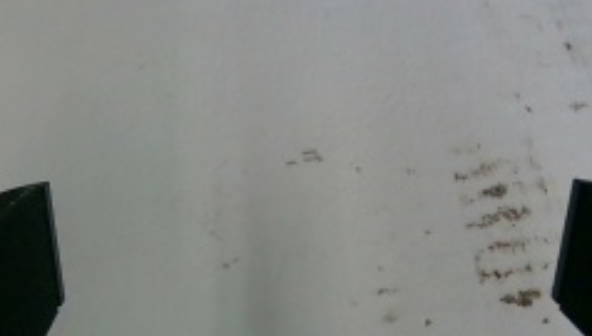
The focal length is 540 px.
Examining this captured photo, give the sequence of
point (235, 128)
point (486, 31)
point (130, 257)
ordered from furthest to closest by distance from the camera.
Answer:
1. point (486, 31)
2. point (235, 128)
3. point (130, 257)

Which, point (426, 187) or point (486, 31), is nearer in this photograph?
point (426, 187)

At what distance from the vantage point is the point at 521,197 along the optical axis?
24.1 centimetres

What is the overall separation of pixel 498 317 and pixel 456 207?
47mm

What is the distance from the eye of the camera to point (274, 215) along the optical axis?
0.758 ft

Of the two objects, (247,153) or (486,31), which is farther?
(486,31)

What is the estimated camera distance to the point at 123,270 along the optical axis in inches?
8.60

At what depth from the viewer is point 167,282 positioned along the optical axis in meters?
0.22

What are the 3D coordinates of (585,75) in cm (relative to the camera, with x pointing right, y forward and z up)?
(13.5, 26.5, 4.3)

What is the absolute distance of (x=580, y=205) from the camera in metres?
0.10

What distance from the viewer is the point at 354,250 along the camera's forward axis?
228 millimetres

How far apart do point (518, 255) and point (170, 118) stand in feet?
0.53

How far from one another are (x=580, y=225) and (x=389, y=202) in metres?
0.14

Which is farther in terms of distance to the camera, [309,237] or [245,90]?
[245,90]

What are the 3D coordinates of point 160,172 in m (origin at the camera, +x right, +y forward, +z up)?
(-0.060, 0.234, -0.002)

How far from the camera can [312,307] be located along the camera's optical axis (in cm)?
21.9

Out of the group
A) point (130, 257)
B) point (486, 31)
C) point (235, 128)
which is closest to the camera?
point (130, 257)

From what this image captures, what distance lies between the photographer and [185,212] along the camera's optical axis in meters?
0.23

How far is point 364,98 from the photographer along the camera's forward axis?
0.830 feet

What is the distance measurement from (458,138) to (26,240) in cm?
20.4

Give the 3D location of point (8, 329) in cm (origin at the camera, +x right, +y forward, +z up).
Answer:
(-4.3, 7.6, -2.4)

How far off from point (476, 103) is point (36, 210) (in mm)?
214
